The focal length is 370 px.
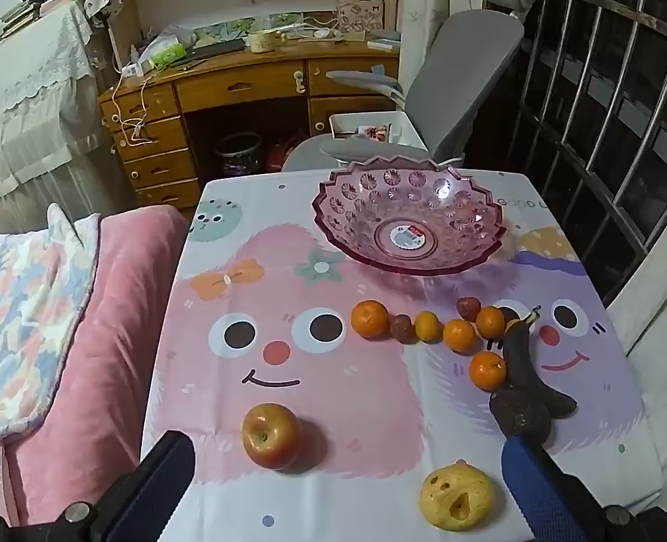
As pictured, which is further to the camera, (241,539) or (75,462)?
(75,462)

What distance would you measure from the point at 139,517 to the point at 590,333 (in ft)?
1.843

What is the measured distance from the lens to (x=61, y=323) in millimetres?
636

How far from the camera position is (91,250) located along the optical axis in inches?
30.76

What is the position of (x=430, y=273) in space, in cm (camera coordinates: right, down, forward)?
(11.4, 0.1, 42.8)

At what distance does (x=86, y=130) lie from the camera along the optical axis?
1.210 m

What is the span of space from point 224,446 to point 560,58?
3.316ft

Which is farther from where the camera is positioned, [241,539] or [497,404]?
[497,404]

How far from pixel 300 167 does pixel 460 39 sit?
605 millimetres

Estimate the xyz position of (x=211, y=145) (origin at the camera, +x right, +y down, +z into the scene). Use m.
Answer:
(-0.566, -0.606, 1.602)

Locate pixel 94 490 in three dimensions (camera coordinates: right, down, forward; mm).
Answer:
(-412, 347, 442)

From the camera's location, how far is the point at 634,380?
380 millimetres

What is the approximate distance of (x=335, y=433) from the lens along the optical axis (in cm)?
36.9

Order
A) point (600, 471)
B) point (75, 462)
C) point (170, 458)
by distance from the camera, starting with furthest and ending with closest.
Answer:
1. point (75, 462)
2. point (600, 471)
3. point (170, 458)

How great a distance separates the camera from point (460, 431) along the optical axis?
0.361 meters

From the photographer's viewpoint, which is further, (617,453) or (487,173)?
(487,173)

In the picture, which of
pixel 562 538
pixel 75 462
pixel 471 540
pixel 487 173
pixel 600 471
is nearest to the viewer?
pixel 562 538

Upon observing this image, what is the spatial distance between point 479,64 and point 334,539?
0.886m

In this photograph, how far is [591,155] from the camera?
61.5 centimetres

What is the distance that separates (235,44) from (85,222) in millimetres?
976

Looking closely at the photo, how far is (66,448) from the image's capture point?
0.463 m

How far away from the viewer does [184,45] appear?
1.392 metres

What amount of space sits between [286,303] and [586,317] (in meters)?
0.442
